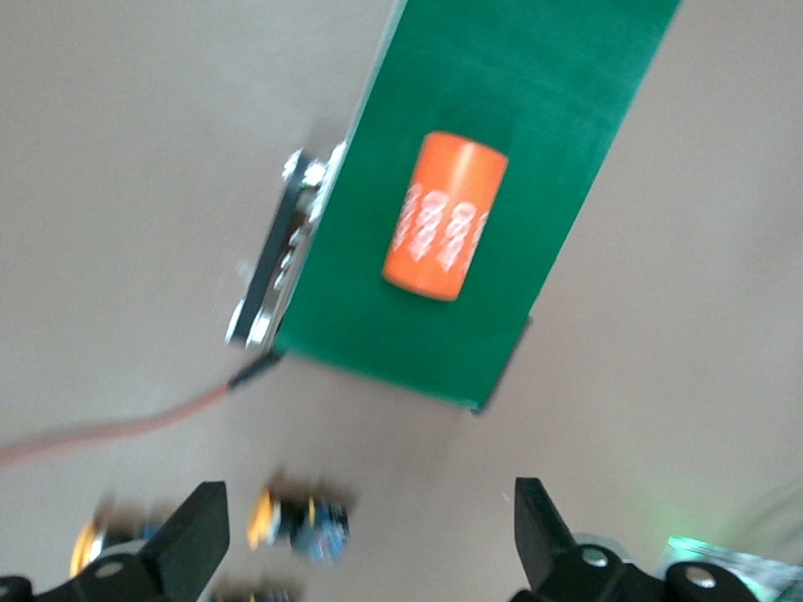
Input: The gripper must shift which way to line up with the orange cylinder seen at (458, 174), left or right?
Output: right
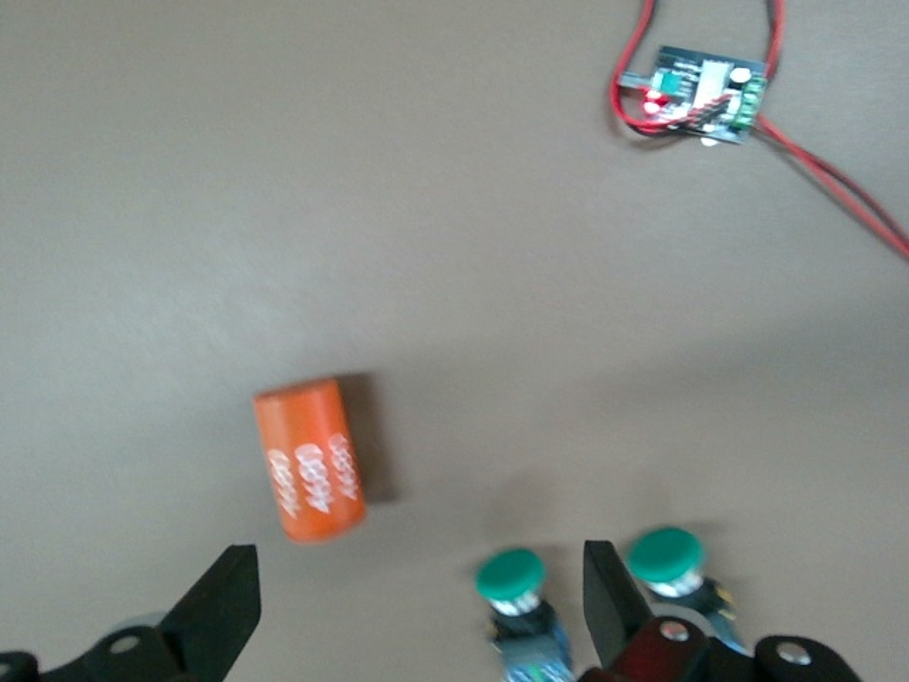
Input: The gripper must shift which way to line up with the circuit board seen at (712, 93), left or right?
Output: right
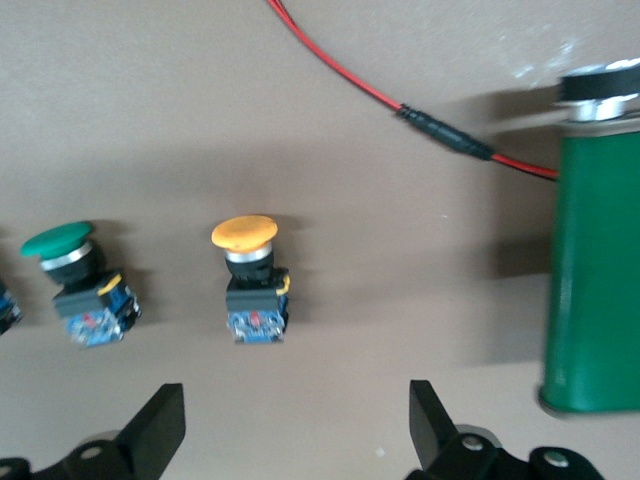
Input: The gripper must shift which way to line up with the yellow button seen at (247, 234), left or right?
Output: left
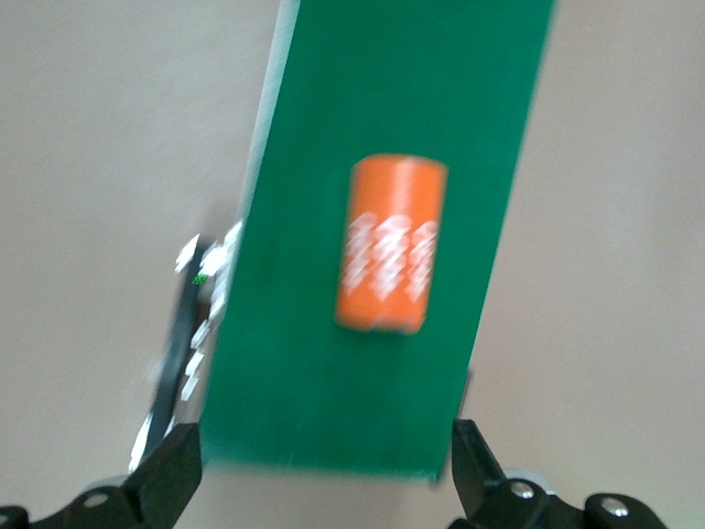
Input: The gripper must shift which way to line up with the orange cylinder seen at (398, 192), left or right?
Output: right
